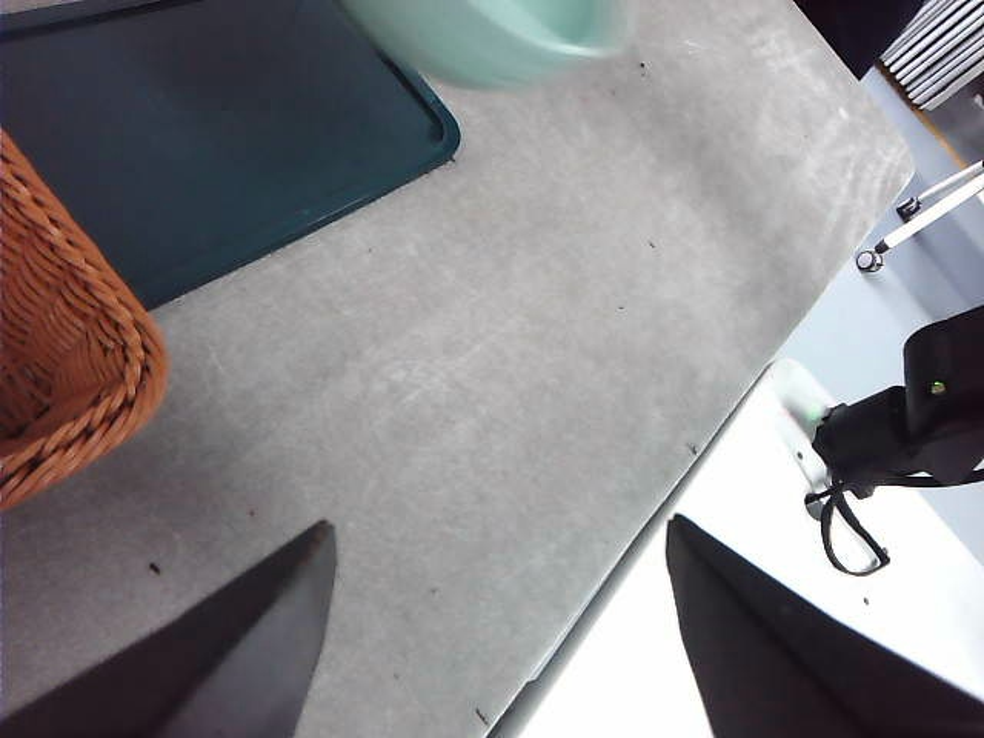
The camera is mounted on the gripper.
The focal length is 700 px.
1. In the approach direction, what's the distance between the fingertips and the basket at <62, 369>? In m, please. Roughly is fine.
0.15 m.
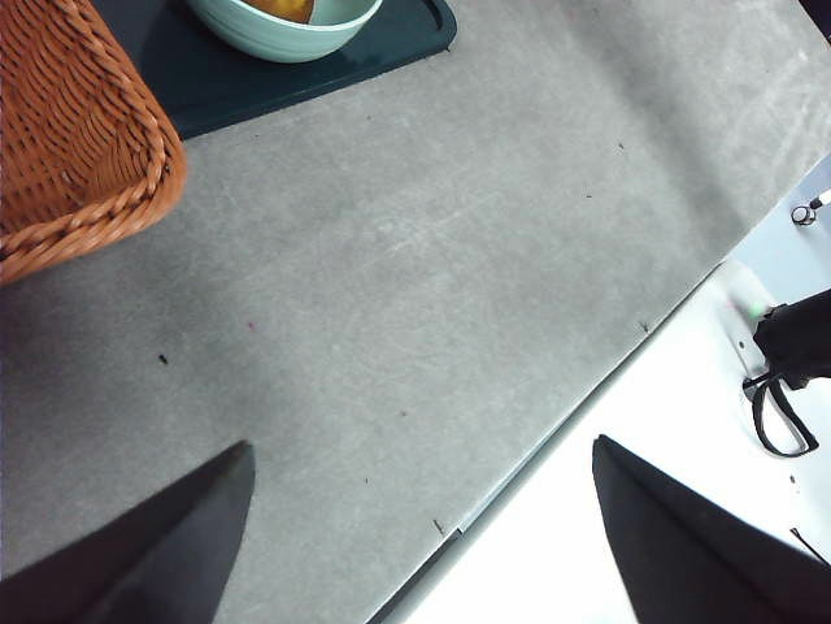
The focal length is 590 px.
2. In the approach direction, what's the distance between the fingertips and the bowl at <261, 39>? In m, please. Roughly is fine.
0.24 m.
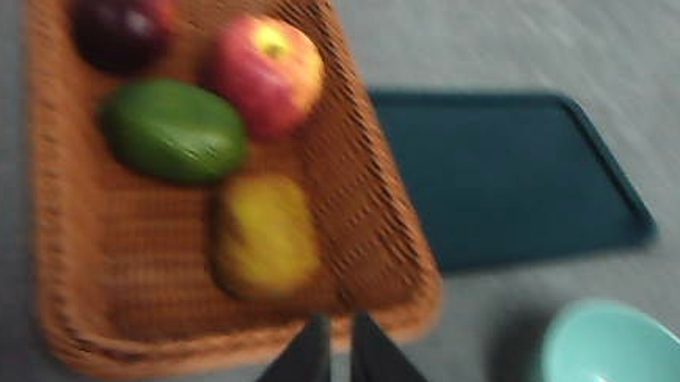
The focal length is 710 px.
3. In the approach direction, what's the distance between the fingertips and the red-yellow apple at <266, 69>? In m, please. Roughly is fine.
0.31 m.
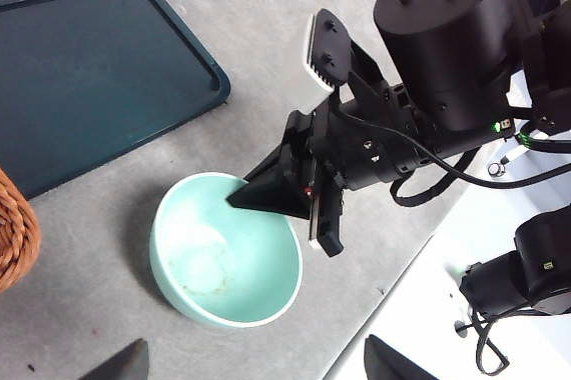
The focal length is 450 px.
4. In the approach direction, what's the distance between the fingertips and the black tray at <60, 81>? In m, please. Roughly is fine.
0.29 m.
